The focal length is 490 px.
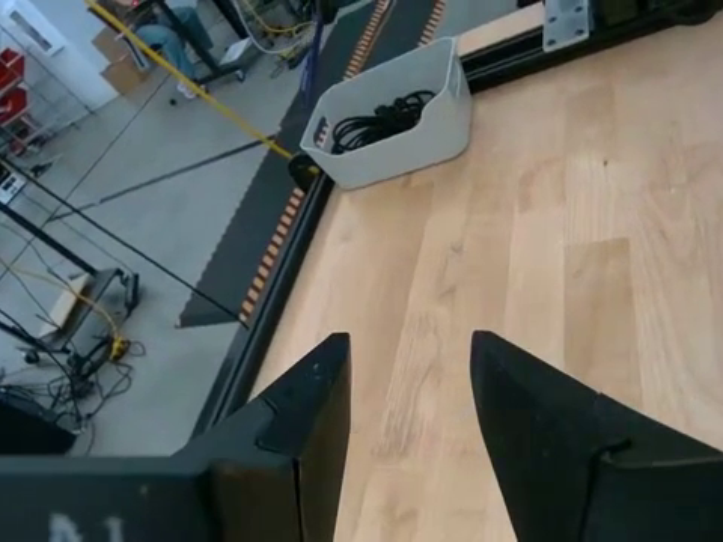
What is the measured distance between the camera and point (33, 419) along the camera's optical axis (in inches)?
76.51

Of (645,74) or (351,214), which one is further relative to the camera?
(351,214)

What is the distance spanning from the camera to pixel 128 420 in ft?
6.417

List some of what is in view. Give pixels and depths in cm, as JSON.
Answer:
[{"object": "bin", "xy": [392, 112], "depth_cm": 60.3}]

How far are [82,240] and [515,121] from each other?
11.428ft

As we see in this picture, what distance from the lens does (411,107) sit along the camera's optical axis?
607 mm

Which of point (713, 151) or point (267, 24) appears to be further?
point (267, 24)

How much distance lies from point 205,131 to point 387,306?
367.0 cm

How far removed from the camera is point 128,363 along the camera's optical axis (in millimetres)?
2228

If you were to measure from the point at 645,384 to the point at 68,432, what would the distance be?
2326mm

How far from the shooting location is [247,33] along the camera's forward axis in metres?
4.325

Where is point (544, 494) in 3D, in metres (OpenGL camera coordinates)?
(0.027, -0.033, -0.072)

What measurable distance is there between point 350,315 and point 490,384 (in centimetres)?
39.7

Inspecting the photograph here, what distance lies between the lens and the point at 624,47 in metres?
0.525

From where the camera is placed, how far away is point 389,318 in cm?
45.6

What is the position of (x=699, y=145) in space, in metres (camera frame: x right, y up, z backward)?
(0.279, 0.104, -0.397)

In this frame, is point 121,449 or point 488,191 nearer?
point 488,191

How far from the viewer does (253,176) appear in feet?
9.335
